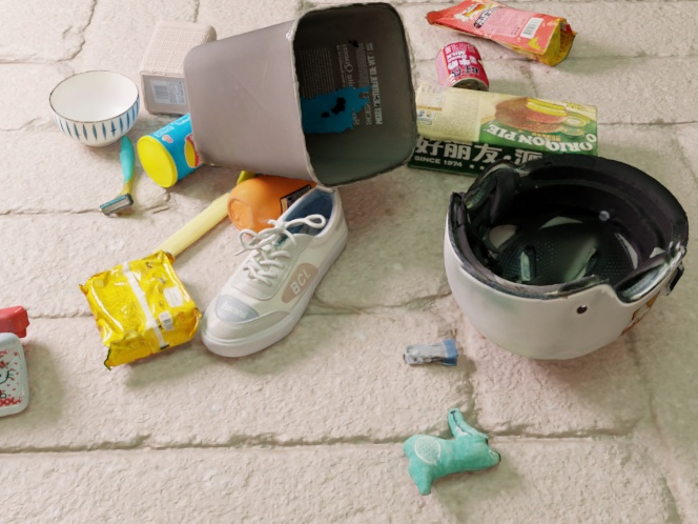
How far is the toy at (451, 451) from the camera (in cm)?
91.2
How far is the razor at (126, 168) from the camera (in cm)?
122.2
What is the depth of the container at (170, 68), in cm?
135.3
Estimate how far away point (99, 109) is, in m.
1.25
